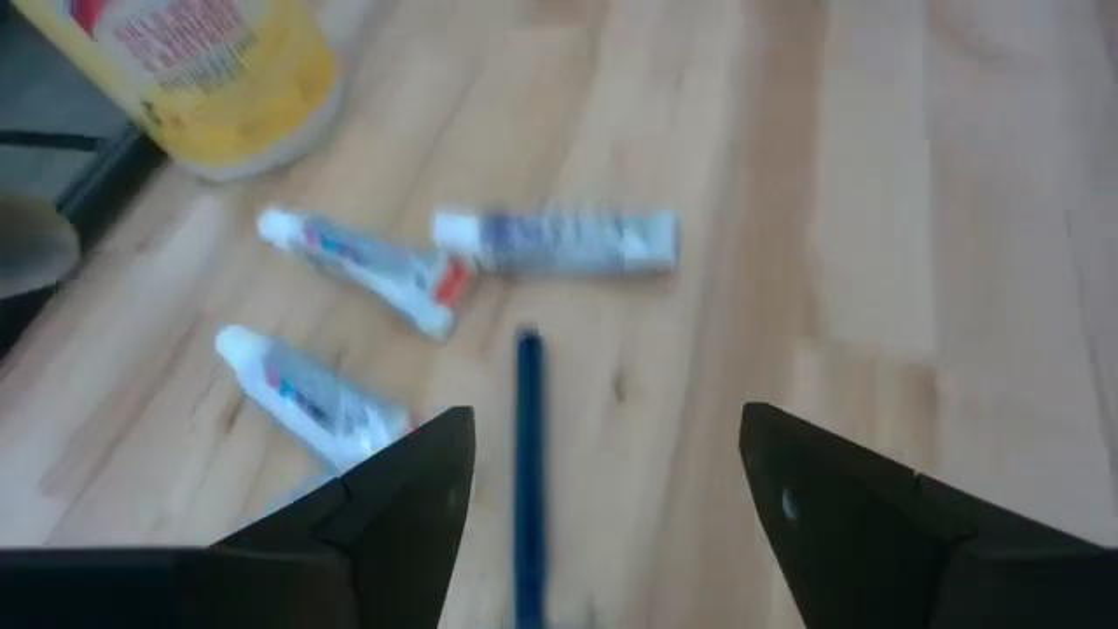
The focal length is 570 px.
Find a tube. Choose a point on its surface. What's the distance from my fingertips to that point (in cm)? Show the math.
Where the fingertips would meet: at (615, 419), depth ≈ 11.0 cm
Tube: at (343, 420), depth ≈ 20.7 cm
Ahead = object depth - fingertip depth = 20.7 - 11.0 = 9.7 cm
Right of the fingertips ≈ -9.0 cm
Down from the fingertips ≈ 1.8 cm
Straight-line distance = √(ahead² + right² + down²) = √(9.7² + (-9.0)² + 1.8²) = 13.4 cm
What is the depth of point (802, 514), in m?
0.09
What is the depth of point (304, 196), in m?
0.29
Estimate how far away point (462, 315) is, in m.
0.23
